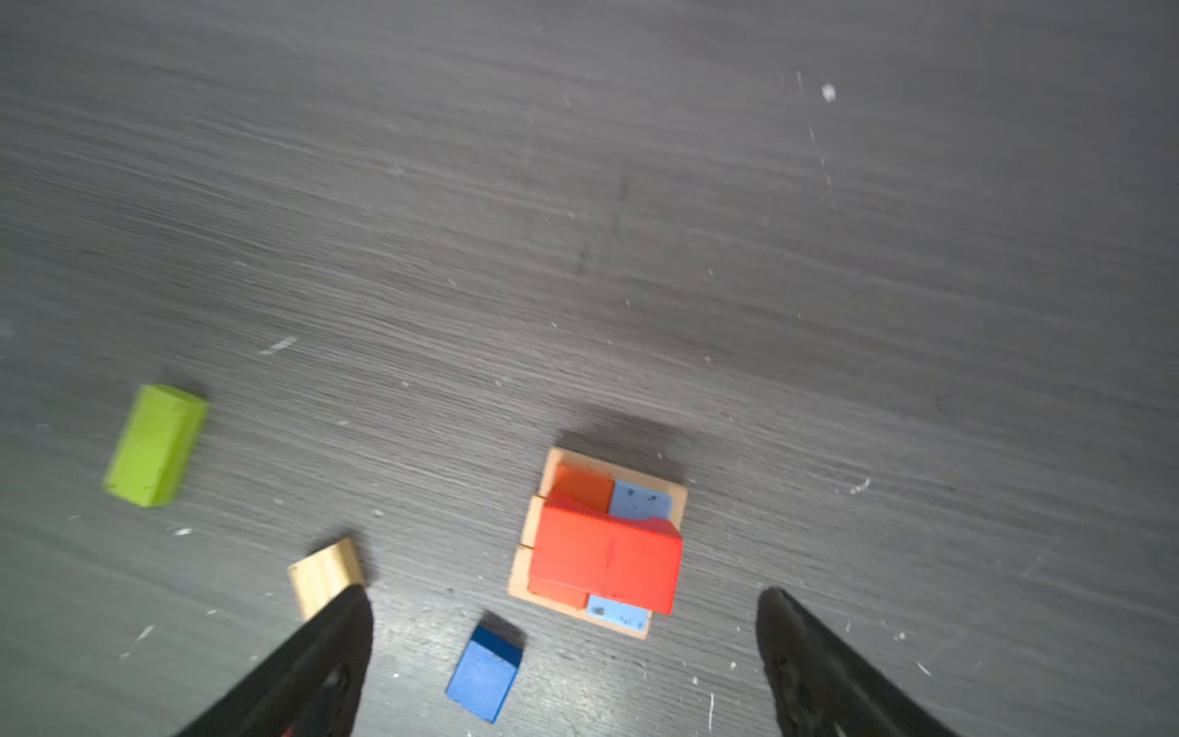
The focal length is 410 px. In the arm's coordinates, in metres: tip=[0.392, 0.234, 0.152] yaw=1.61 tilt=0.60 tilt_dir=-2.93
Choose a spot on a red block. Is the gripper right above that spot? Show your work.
Red block: at (607, 561)
Where the gripper would land: (586, 524)
Gap right in the picture ≈ 0.008 m
Gap up in the picture ≈ -0.013 m
Picture right, in the arm's axes = (cos(yaw), sin(yaw)) = (cos(1.61), sin(1.61)) = (-0.039, 0.999)
Picture up, in the arm's axes = (-sin(yaw), cos(yaw)) = (-0.999, -0.039)
Move = gap right × picture right + gap up × picture up = 0.008 × (-0.039, 0.999) + (-0.013) × (-0.999, -0.039) = (0.013, 0.008) m
New position = tip + move = (0.392, 0.234) + (0.013, 0.008) = (0.405, 0.242) m
Length of the move = √(0.013² + 0.008²) = 0.015 m
Lined up (within 0.02 m)? 0.015 < 0.02, so yes
